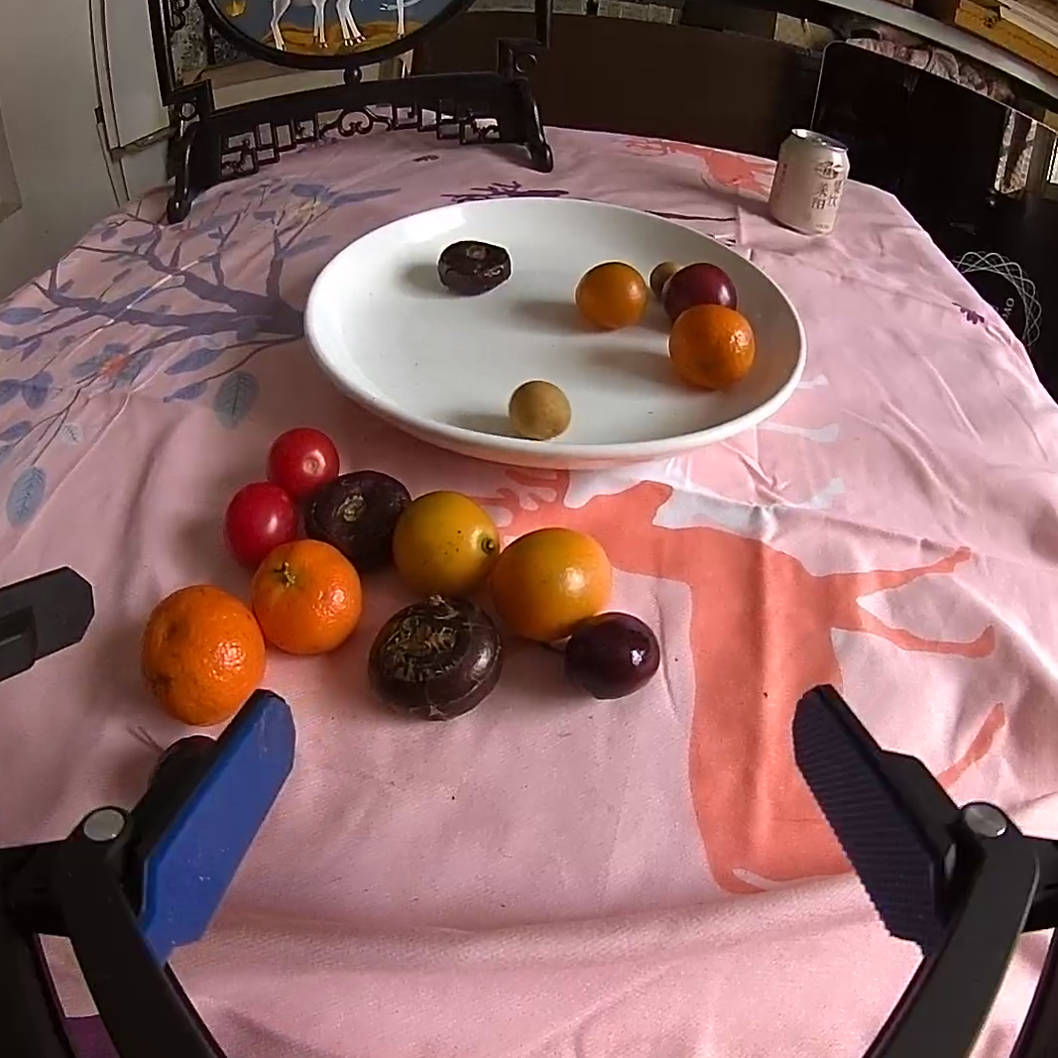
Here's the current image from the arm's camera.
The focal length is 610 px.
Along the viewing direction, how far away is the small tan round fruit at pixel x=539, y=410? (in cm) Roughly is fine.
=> That's 24 cm.
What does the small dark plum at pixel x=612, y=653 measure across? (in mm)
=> About 27 mm across.
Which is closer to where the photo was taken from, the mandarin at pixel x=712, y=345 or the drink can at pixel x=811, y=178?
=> Looks like the mandarin.
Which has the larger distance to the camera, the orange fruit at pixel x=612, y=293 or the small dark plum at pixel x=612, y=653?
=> The orange fruit is deeper.
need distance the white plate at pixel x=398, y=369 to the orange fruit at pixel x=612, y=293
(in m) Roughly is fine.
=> About 0.12 m, straight-line.
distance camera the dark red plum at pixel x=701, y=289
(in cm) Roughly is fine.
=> Somewhere near 29 cm.
